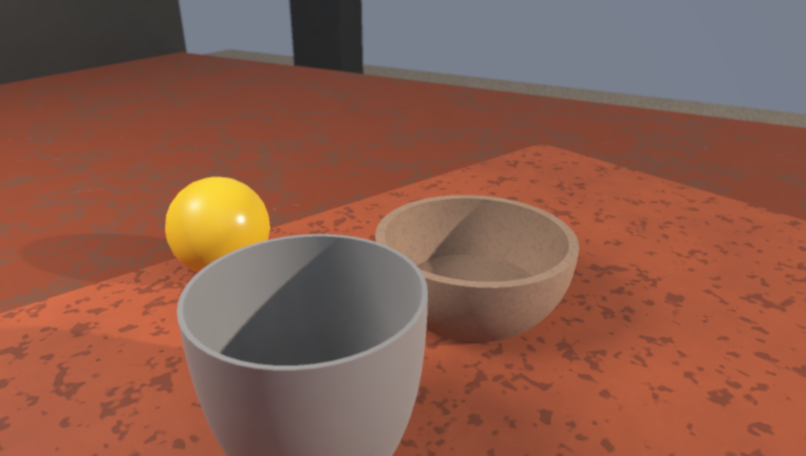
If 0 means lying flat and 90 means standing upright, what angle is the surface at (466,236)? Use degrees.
69
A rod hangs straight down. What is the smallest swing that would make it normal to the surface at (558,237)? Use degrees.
87
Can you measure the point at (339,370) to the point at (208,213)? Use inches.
6.7
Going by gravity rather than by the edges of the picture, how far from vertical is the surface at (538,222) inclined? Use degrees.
2
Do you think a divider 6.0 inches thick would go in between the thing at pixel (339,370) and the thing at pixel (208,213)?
no
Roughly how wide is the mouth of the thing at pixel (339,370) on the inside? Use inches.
3.1
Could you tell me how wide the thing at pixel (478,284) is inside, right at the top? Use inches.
3.7
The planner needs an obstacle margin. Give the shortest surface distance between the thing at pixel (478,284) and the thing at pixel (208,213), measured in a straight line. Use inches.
2.6
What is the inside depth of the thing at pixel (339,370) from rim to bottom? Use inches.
2.6
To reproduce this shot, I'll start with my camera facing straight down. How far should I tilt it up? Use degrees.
64
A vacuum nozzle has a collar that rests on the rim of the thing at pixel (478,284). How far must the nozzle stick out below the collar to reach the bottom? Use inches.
1.3
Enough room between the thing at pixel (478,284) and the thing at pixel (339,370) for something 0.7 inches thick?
yes
